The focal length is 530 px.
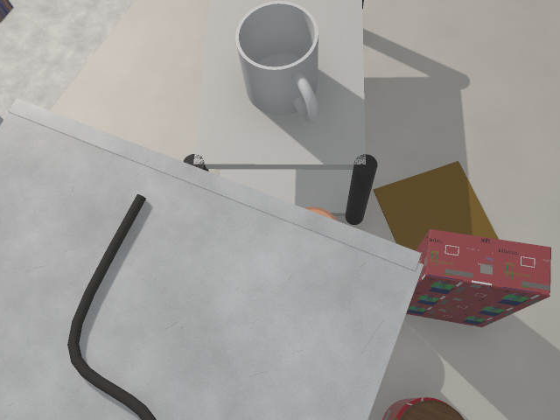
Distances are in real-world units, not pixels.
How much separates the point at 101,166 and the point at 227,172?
30.7 centimetres

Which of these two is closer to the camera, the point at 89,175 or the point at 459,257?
the point at 89,175

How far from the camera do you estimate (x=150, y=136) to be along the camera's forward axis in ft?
2.29

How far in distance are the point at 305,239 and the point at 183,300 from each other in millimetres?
85

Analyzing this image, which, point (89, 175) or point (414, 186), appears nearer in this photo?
point (89, 175)

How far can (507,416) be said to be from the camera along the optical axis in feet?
1.84

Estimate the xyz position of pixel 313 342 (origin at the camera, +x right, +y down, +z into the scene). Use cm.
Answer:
(1.9, 7.7, 31.2)

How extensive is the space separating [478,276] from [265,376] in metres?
0.21

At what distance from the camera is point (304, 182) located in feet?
2.13

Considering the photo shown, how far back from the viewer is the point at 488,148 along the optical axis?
0.66 metres

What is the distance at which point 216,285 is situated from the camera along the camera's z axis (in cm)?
32.7

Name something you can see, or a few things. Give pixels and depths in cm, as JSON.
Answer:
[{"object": "tile", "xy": [432, 206], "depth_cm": 64.0}, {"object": "mug", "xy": [280, 45], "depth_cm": 53.7}, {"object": "box", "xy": [478, 277], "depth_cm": 43.1}]

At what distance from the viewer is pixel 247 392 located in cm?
30.5

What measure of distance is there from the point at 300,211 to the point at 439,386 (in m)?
0.34

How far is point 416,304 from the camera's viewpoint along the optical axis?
541 millimetres

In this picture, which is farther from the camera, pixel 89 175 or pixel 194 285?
pixel 89 175

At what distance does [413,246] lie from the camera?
0.62 meters

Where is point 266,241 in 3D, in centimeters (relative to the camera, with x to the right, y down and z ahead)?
(-0.9, 2.0, 33.5)
